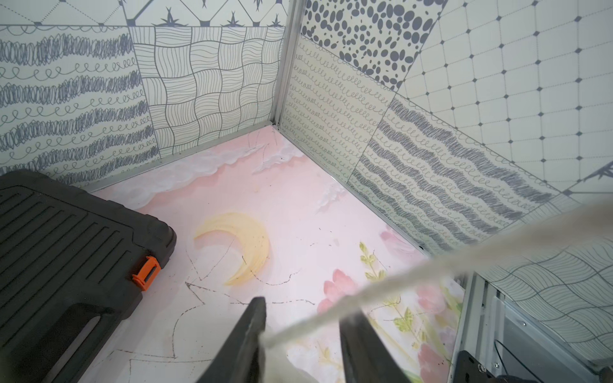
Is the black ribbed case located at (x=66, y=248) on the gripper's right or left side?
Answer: left
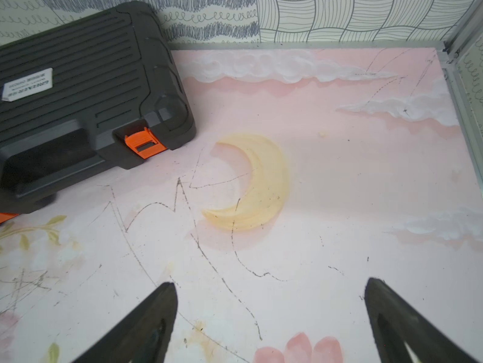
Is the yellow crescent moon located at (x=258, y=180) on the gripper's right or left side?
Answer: left
